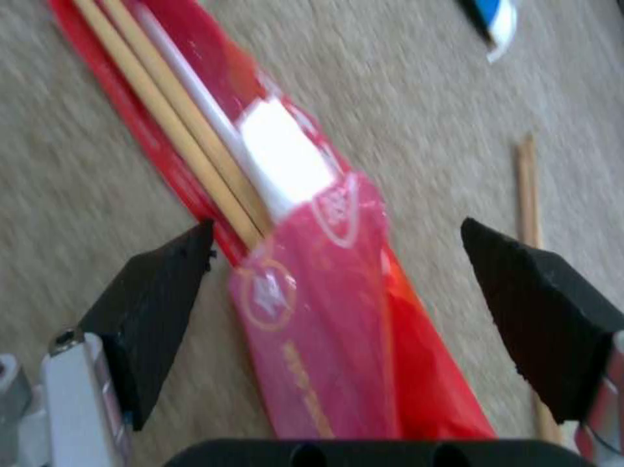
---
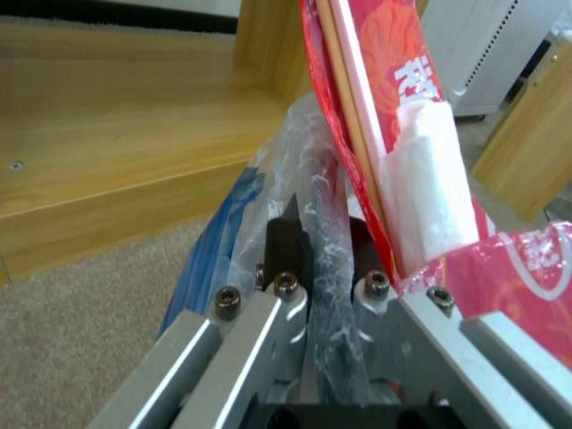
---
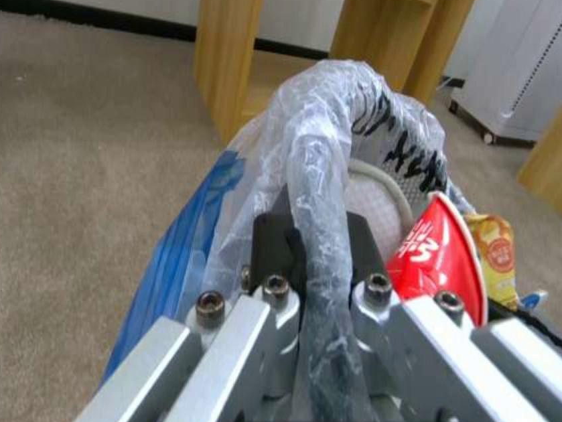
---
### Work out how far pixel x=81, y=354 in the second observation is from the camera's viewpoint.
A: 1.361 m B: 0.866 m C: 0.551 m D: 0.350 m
D

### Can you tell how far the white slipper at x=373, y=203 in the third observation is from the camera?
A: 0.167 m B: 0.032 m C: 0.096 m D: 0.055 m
A

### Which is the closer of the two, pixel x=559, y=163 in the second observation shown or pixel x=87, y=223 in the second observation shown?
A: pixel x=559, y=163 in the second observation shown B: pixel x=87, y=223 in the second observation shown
B

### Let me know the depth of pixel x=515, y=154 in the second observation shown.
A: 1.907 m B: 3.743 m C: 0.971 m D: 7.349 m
C

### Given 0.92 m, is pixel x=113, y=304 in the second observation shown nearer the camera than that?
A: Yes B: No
A

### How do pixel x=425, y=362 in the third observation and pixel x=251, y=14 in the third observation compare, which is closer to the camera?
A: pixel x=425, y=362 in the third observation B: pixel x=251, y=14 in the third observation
A

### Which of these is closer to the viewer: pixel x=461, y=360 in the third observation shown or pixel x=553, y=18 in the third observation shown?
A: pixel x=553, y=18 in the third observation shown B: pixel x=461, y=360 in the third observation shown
B

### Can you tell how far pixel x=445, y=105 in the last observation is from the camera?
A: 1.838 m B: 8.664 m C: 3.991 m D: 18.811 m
A

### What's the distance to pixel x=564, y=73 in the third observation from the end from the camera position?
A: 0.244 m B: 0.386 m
B

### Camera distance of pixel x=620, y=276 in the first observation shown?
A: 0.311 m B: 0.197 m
A

